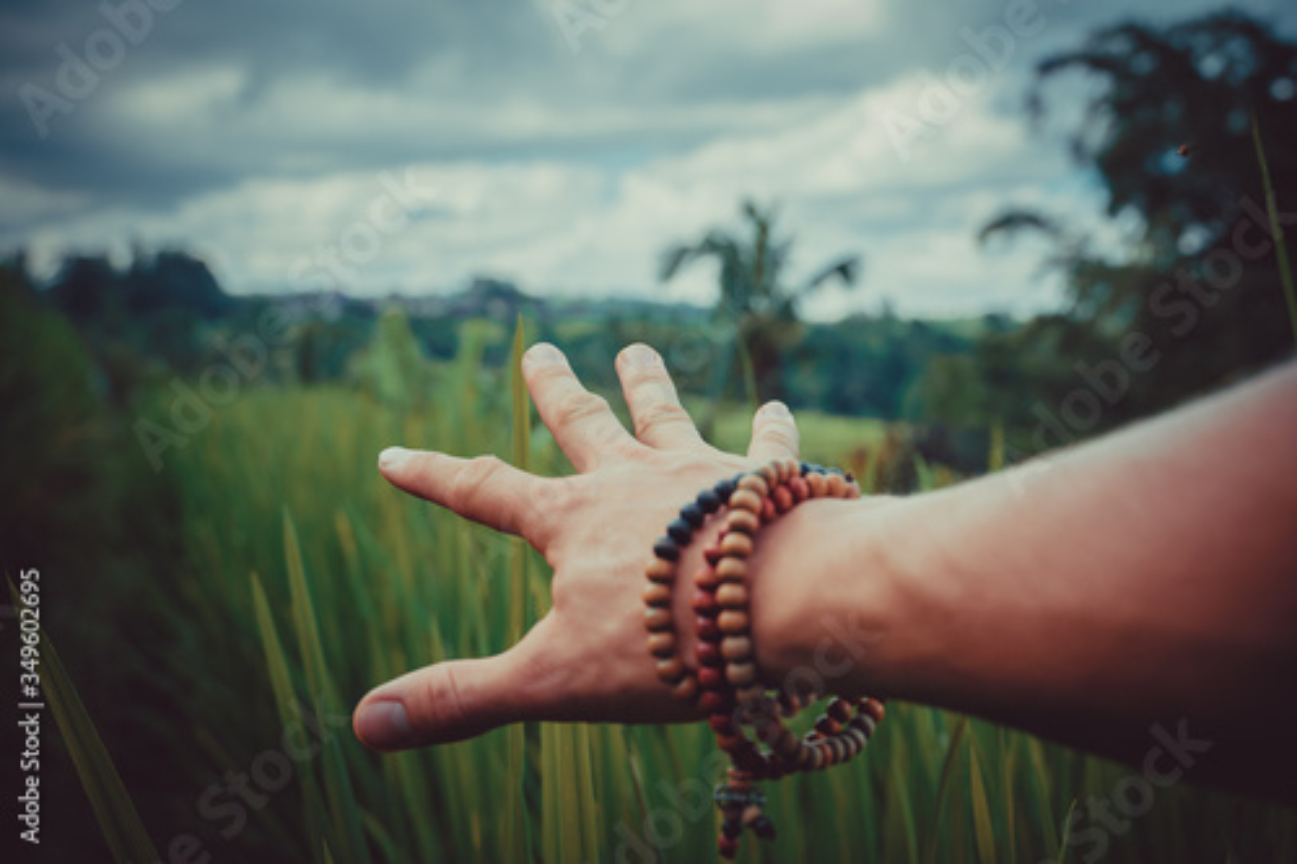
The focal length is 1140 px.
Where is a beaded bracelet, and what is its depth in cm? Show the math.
Position in the image: (732, 642)
Edge pixels: (727, 481), (763, 834)
Apparent size = √((763 − 727)² + (834 − 481)²) = 355 px
Real size ≈ 12.0 cm
Distance = focal length × real size ÷ apparent size = 1140 × 12.0 ÷ 355 = 38.5 cm
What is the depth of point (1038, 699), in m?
0.32
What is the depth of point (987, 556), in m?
0.32
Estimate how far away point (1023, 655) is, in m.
0.32
